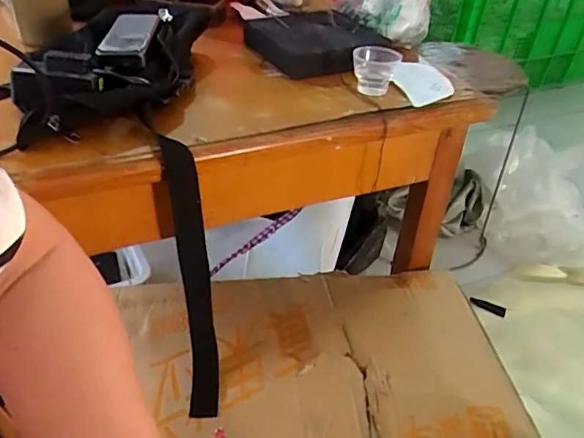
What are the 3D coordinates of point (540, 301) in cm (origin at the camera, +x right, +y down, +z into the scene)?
(54.5, 18.1, 113.2)

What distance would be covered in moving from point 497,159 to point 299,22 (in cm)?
75.1

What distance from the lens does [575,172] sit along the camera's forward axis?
141.2 cm

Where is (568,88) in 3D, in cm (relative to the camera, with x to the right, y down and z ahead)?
(110.0, -52.1, 205.4)

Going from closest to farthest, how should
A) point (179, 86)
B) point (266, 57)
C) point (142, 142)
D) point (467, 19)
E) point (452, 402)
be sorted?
point (142, 142) → point (179, 86) → point (452, 402) → point (266, 57) → point (467, 19)

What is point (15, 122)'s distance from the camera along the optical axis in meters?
0.528

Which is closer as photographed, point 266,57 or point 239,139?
point 239,139

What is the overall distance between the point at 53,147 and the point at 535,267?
107.1 centimetres

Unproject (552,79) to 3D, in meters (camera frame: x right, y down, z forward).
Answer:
(1.020, -0.546, 2.017)

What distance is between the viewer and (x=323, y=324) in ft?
2.172

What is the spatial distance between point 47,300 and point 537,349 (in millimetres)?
986

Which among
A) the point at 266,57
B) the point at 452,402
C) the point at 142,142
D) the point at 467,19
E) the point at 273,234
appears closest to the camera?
the point at 142,142

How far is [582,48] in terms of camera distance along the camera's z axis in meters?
2.055

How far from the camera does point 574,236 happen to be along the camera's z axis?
1227mm

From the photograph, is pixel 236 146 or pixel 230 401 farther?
pixel 230 401

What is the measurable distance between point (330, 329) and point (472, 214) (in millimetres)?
742

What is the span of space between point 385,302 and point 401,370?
0.108m

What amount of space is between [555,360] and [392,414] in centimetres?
59.2

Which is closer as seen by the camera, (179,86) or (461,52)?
(179,86)

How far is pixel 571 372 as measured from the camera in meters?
1.002

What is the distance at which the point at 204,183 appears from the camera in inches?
20.59

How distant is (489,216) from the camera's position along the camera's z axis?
4.113ft

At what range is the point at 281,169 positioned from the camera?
554 millimetres
